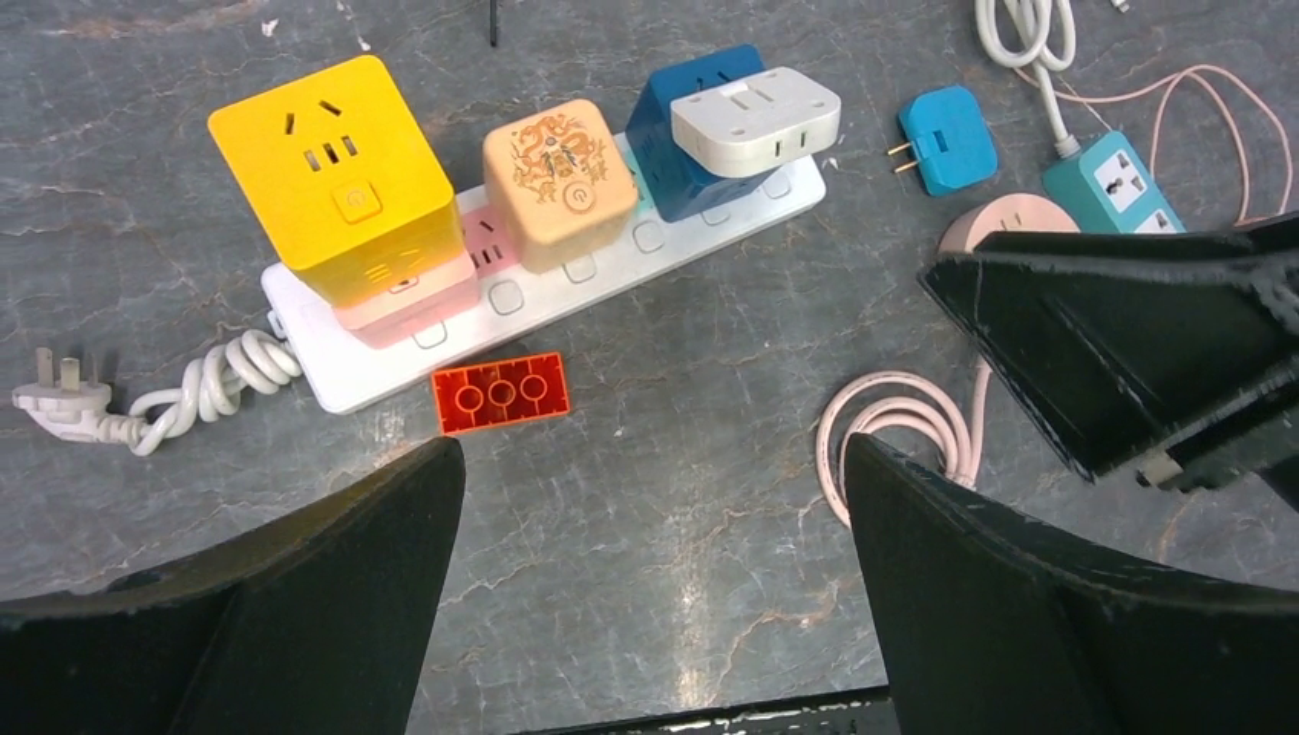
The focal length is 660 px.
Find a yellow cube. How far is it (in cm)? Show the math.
Position in the image: (340, 176)
Opposite edges: (262, 224), (423, 136)
Size in pixels = √((423 - 262)² + (224 - 136)²) = 183 px
Real size ≈ 5.8 cm
Depth = focal length · real size / size in pixels = 660 · 5.8 / 183 = 20.9 cm
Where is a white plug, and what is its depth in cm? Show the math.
Position in the image: (760, 121)
Opposite edges: (681, 148), (839, 97)
Size in pixels = √((839 - 681)² + (148 - 97)²) = 166 px
Real size ≈ 7.0 cm
Depth = focal length · real size / size in pixels = 660 · 7.0 / 166 = 27.8 cm
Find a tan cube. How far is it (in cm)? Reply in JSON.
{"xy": [556, 176], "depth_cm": 29.2}
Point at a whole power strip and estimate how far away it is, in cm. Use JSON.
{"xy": [359, 374], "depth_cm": 32.0}
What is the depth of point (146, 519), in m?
0.320
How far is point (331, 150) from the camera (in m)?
0.215
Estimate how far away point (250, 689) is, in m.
0.071
